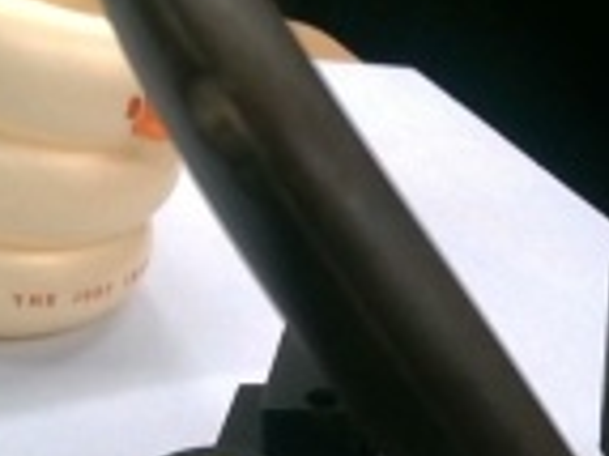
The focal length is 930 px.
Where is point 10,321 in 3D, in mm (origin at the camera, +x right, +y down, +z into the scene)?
(-82, 27, 268)

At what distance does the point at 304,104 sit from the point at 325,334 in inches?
0.61

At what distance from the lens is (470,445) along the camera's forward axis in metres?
0.064

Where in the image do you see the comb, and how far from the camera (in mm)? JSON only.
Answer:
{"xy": [355, 279], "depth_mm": 62}

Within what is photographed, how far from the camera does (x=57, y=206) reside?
0.253 m

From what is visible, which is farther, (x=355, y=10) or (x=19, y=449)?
(x=355, y=10)

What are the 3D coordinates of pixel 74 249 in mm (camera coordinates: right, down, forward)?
(-64, 7, 269)

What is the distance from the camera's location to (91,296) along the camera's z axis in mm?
279

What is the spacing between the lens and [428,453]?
6.4 centimetres

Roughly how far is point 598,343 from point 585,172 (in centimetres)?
96.0

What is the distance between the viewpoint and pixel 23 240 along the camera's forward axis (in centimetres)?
25.8

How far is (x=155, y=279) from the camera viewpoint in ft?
1.097

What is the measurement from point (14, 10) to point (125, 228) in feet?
0.232

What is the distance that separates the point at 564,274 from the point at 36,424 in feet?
0.987

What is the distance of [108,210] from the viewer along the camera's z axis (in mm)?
264

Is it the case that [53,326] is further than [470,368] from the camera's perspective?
Yes

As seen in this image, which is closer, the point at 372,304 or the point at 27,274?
the point at 372,304

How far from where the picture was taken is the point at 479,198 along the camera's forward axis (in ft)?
1.681
